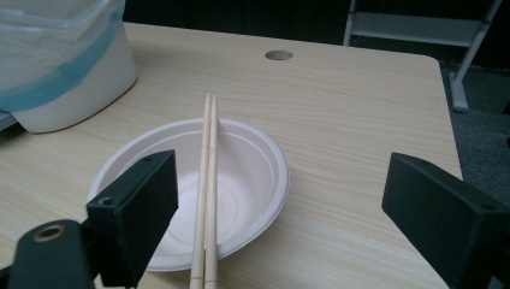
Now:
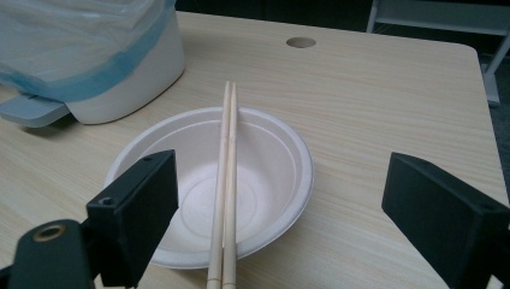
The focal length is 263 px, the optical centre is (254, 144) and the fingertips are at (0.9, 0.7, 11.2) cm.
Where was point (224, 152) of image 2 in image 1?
[205, 161]
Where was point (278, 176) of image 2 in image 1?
[257, 182]
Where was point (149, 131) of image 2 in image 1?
[132, 143]
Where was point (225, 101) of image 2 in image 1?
[205, 113]
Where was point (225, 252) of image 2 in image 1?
[207, 253]
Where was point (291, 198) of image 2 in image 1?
[268, 201]
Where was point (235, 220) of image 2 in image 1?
[216, 224]
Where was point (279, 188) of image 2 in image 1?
[258, 193]
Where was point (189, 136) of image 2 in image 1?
[171, 147]
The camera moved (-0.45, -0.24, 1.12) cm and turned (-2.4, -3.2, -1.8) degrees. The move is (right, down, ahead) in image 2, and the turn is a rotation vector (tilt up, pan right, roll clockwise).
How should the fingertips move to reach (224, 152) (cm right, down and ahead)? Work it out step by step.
In image 1: (205, 161)
Lens distortion: small
With the camera's turn undone = (205, 161) rotated by (2.4, 3.2, 1.8) degrees = (220, 149)
Shift in x = 220 - 224 = -4 px, too small to triangulate
Depth: about 17.0 cm
Right of the camera = (x - centre x) * depth / focal length = (224 - 254) * 17.0 / 263 = -1.9 cm
Down from the camera = (y - centre y) * depth / focal length = (152 - 144) * 17.0 / 263 = 0.5 cm
From the fingertips = (right, down, depth) - fingertips = (-1.9, 0.5, 17.0) - (0.9, 0.7, 11.2) = (-2.8, -0.2, 5.8) cm
Between the fingers? no
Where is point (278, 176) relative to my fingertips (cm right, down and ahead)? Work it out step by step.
In image 1: (257, 182)
Lens distortion: small
With the camera's turn undone = (257, 182) rotated by (2.4, 3.2, 1.8) degrees = (271, 171)
Shift in x = 271 - 278 = -7 px, too small to triangulate
Depth: about 20.0 cm
Right of the camera = (x - centre x) * depth / focal length = (278 - 254) * 20.0 / 263 = 1.8 cm
Down from the camera = (y - centre y) * depth / focal length = (176 - 144) * 20.0 / 263 = 2.4 cm
From the fingertips = (right, down, depth) - fingertips = (1.8, 2.4, 20.0) - (0.9, 0.7, 11.2) = (0.9, 1.7, 8.8) cm
Between the fingers? no
